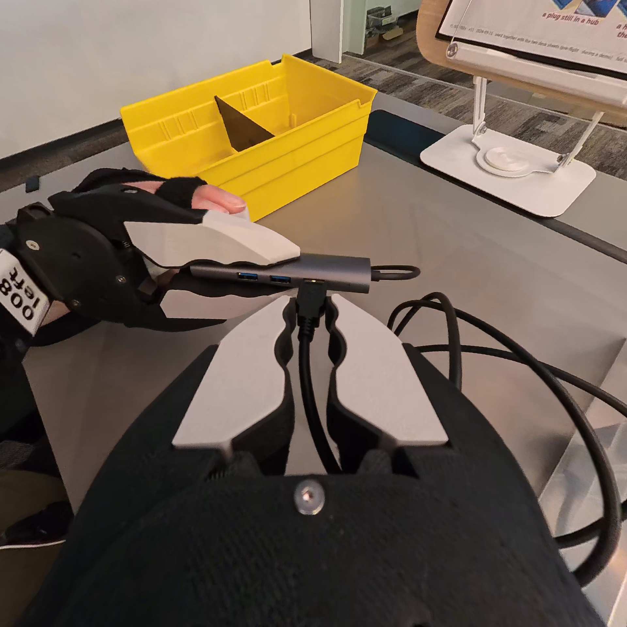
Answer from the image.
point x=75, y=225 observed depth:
13 centimetres.
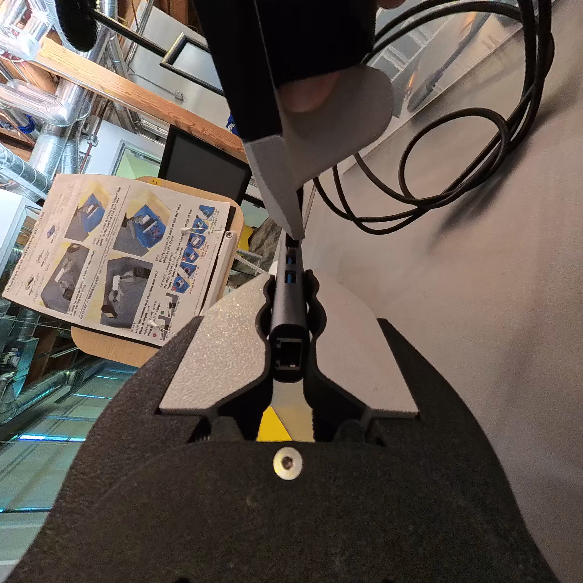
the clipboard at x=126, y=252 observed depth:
44 centimetres.
